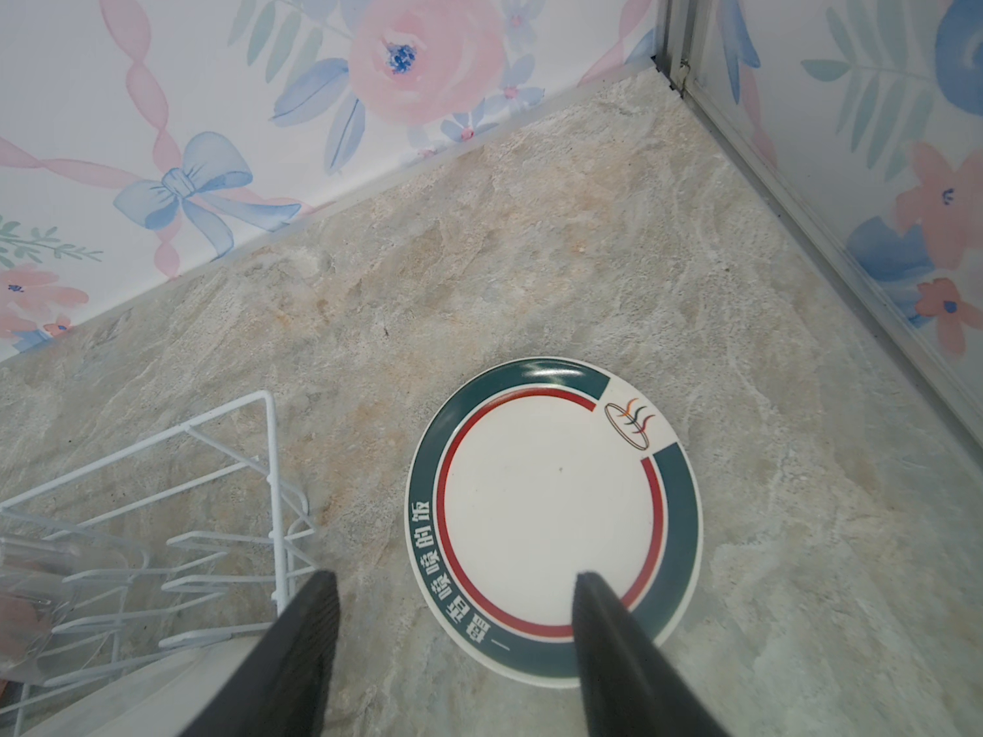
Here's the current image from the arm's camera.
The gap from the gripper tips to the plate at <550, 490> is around 208 millimeters.
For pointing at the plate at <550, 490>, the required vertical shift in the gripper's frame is down.
